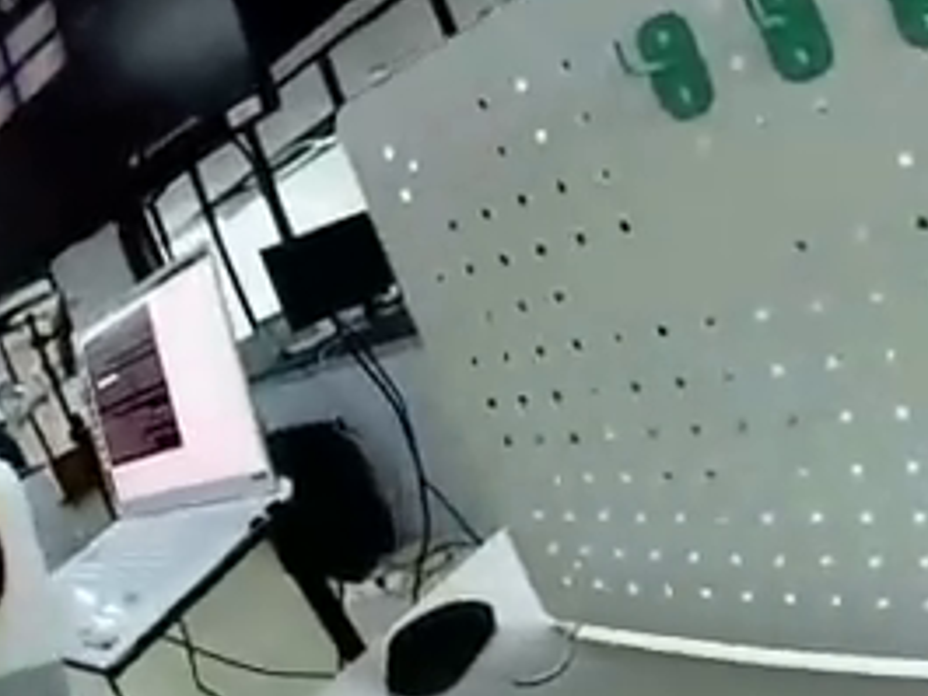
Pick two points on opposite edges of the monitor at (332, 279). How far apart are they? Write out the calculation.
Actual size ~ 35.1 cm
Endpoints: (314, 232), (345, 314)
Size in the image = sqrt((345 - 314)**2 + (314 - 232)**2) = 88 px
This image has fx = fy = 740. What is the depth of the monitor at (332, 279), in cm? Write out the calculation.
Distance from the camera = focal length * actual size / size in the image = 740 * 35.1 / 88 = 295.2 cm
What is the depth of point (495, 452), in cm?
45.2
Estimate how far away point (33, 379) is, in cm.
343.5
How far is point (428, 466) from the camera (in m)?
2.429
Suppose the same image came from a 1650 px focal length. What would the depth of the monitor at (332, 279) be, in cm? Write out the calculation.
Distance from the camera = focal length * actual size / size in the image = 1650 * 35.1 / 88 = 658.1 cm
